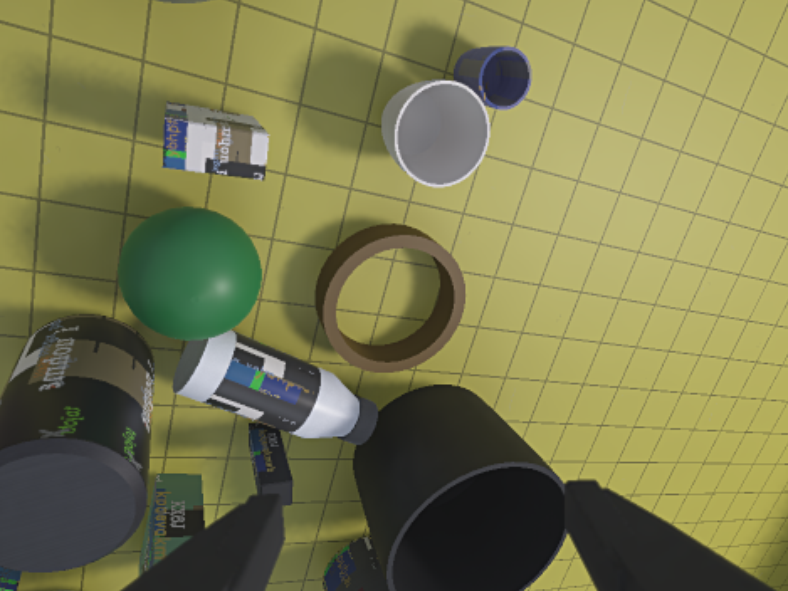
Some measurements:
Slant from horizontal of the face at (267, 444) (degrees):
90
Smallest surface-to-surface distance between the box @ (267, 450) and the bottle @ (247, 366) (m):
0.009
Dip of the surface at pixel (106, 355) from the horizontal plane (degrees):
90
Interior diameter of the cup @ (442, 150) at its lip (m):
0.049
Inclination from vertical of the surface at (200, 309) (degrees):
79
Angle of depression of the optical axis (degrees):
60
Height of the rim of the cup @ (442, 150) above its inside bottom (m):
0.046
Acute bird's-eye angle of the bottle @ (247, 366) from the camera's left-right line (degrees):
35
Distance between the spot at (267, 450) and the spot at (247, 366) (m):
0.065
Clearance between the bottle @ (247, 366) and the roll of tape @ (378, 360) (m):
0.013
